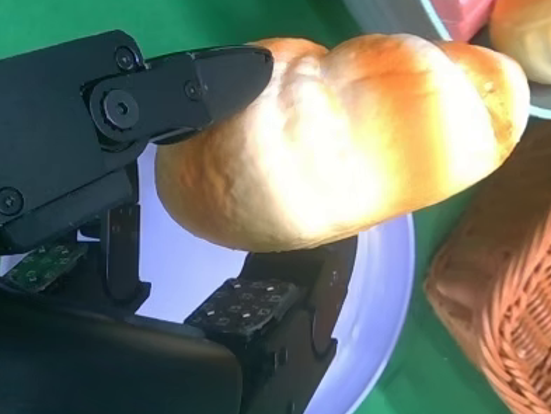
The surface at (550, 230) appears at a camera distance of 24 cm.
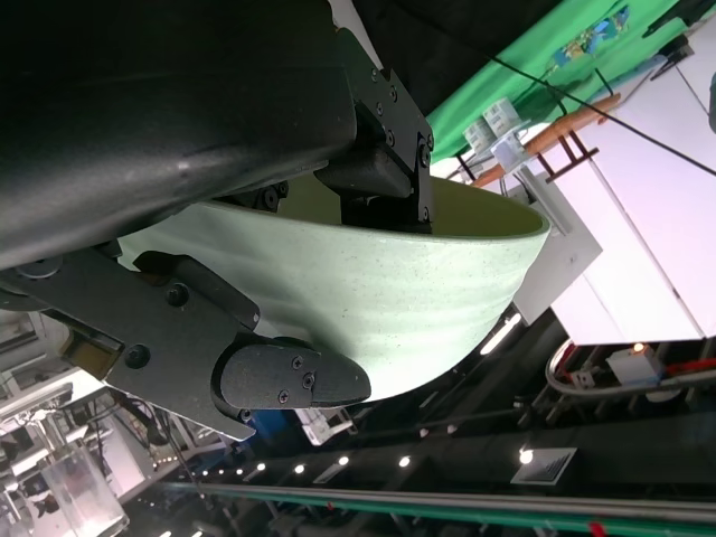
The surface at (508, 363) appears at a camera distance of 513 cm.
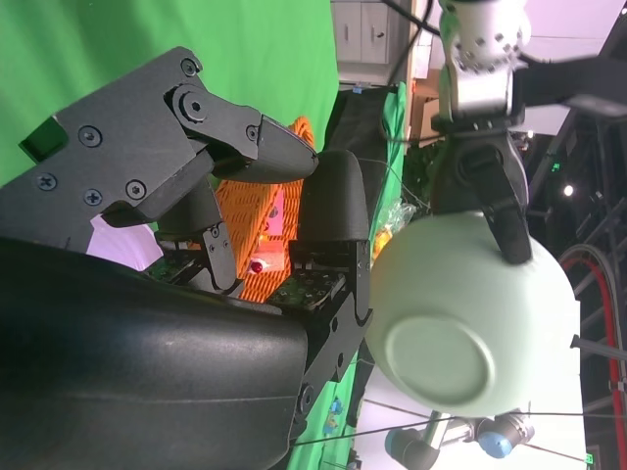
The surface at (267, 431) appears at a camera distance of 9 cm.
